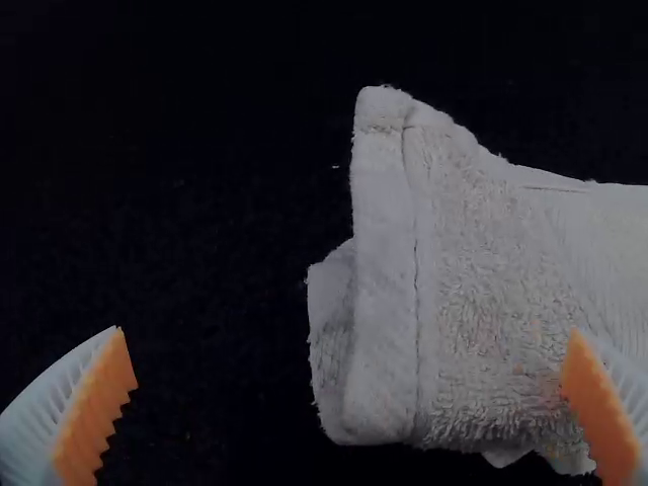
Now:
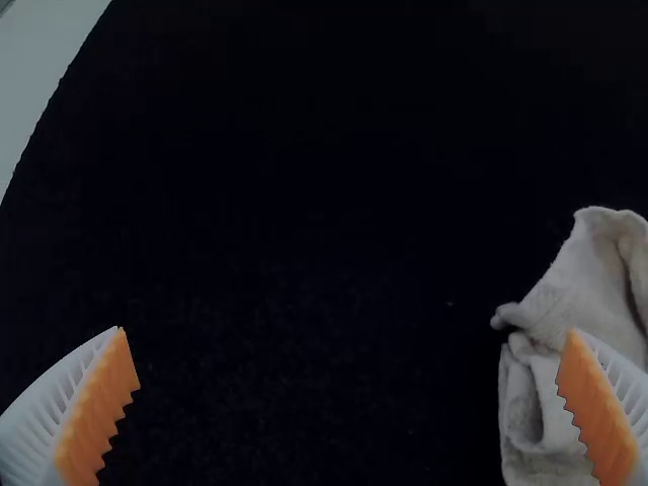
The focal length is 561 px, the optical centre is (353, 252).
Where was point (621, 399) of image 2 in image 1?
on the gripper
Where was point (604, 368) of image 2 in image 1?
on the gripper
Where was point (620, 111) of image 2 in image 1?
out of view
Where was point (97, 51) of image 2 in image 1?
out of view
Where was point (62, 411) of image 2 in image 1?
on the gripper
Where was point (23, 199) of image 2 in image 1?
out of view
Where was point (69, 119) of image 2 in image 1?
out of view
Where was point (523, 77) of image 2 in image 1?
out of view
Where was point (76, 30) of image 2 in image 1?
out of view
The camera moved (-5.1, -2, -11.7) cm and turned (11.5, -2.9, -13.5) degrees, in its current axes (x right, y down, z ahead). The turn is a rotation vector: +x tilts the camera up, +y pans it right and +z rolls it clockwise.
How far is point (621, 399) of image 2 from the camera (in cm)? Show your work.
In image 1: it moves with the camera, so can't triangulate
Estimated depth: about 10.1 cm
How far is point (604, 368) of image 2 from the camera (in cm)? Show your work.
In image 1: it moves with the camera, so can't triangulate
Estimated depth: about 11.1 cm
